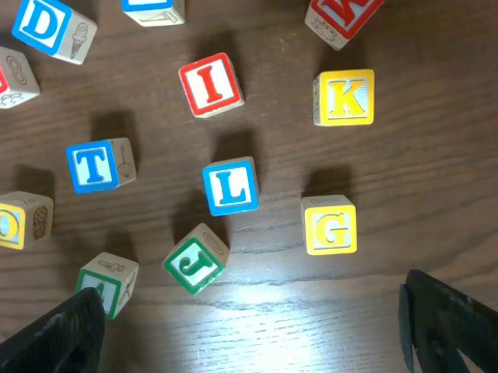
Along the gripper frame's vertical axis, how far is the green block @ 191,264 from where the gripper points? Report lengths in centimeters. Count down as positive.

6.5

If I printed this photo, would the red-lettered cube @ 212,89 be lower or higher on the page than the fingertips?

higher

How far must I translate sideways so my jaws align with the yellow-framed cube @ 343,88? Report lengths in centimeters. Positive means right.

5.6

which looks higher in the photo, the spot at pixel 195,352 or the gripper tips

the gripper tips

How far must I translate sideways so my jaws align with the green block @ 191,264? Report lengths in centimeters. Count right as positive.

-3.3

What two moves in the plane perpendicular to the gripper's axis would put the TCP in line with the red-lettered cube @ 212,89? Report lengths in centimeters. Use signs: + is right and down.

-1.8, -4.0

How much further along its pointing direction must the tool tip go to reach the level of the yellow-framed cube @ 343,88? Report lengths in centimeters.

12.2

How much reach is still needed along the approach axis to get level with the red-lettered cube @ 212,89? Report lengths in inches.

5.0

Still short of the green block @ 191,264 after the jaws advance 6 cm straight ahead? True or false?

true

